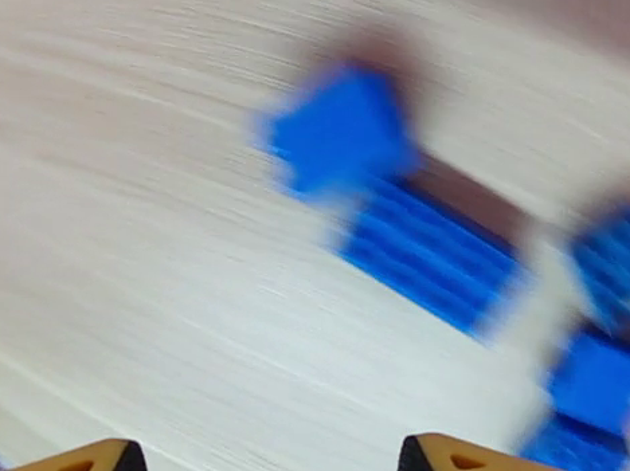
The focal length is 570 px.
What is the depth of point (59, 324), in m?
0.277
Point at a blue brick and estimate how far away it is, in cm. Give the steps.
Location: (419, 248)
Endpoints: (405, 297), (456, 213)
Span in pixels = √((456 - 405)² + (297 - 213)²) = 98 px
Actual span ≈ 3.3 cm
Depth = focal length × actual span / span in pixels = 570 × 3.3 / 98 = 19.2 cm
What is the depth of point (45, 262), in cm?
27.1
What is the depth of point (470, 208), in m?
0.192
